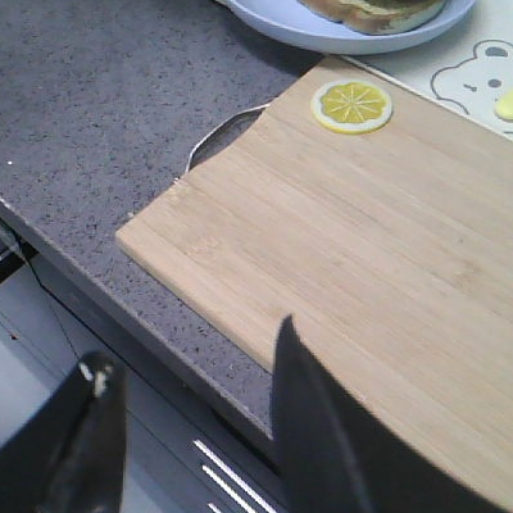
| fingertips → the lemon | 38.8 centimeters |
